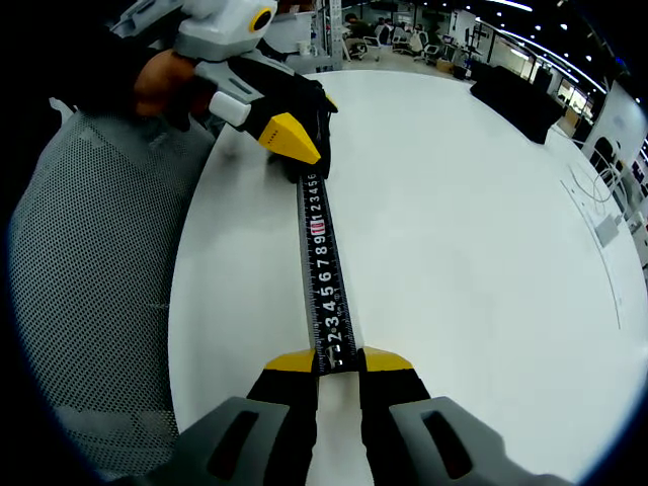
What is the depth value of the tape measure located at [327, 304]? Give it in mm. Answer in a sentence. Looking through the camera, the tape measure located at [327, 304] is about 128mm away.
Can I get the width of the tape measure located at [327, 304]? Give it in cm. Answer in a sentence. Side to side, the width of the tape measure located at [327, 304] is about 2.5cm.
